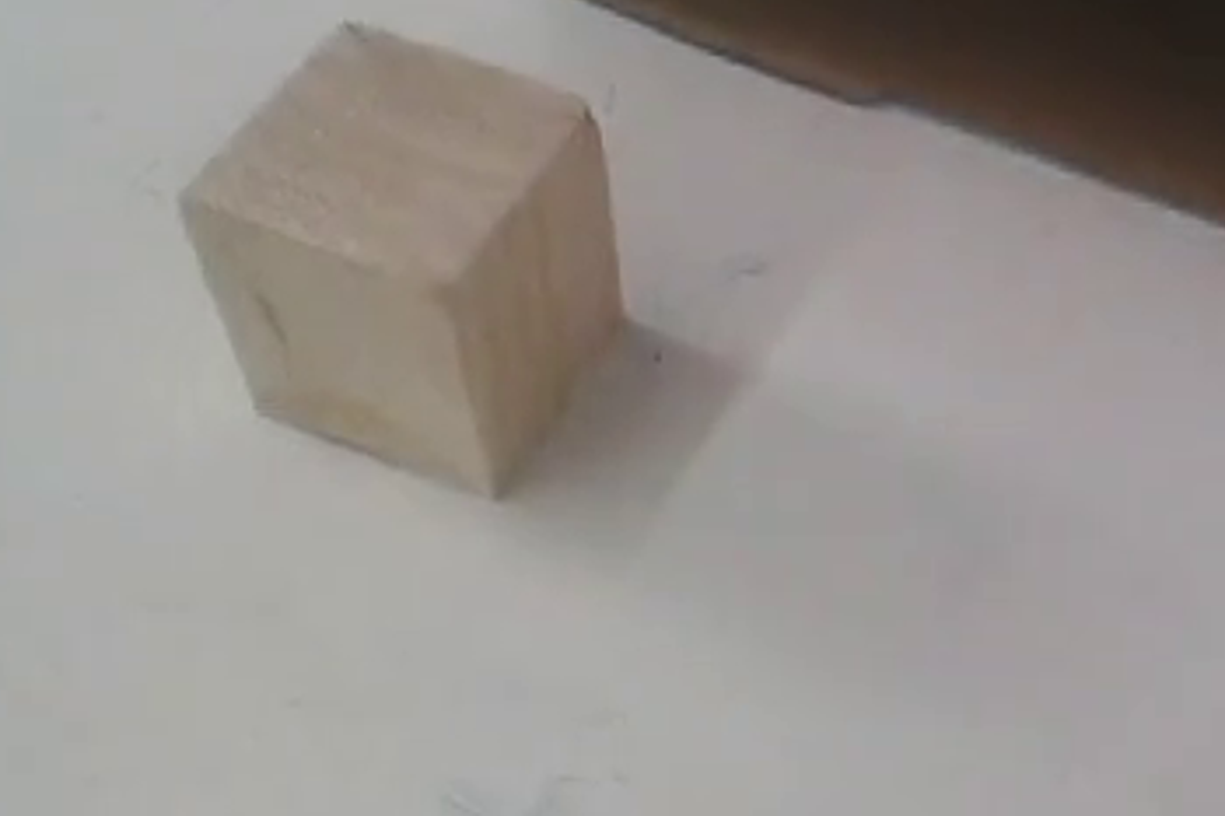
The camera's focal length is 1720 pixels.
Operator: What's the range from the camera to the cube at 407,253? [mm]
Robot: 348 mm
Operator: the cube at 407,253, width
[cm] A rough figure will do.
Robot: 10 cm
